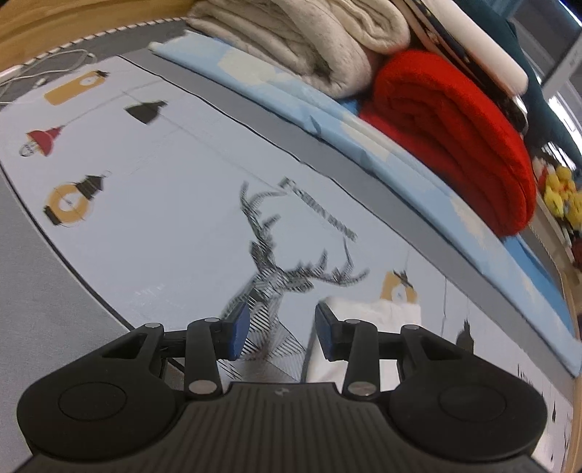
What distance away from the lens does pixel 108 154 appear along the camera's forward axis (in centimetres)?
27.5

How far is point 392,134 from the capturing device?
1.858 feet

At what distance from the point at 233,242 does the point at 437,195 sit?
0.45 m

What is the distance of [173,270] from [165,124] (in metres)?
0.23

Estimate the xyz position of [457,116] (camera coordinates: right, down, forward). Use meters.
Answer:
(0.381, -0.278, 0.458)

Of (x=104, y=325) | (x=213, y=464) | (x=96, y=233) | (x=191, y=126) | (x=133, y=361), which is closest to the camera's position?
(x=213, y=464)

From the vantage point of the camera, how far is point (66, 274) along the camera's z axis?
0.632 ft

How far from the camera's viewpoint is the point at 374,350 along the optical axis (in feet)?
0.26

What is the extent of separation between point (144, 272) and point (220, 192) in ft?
0.44

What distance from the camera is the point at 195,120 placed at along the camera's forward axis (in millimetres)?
366

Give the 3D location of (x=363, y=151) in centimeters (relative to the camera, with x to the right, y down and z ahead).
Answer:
(14.4, -16.5, 45.9)

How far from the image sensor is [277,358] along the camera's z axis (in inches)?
9.38

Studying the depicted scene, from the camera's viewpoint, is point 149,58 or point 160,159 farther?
point 149,58

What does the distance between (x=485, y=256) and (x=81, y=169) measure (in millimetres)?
747

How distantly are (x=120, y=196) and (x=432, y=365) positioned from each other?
1.013 ft

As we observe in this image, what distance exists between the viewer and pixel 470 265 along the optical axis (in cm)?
47.1

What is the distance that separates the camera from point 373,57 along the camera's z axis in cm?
51.2

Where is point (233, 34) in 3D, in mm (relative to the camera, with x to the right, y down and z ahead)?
(-134, -542, 542)

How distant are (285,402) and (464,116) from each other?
64.2 cm

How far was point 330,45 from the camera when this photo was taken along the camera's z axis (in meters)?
0.46

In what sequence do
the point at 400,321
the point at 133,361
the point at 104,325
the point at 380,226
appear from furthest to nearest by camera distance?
the point at 380,226
the point at 400,321
the point at 104,325
the point at 133,361

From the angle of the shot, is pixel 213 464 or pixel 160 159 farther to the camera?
pixel 160 159
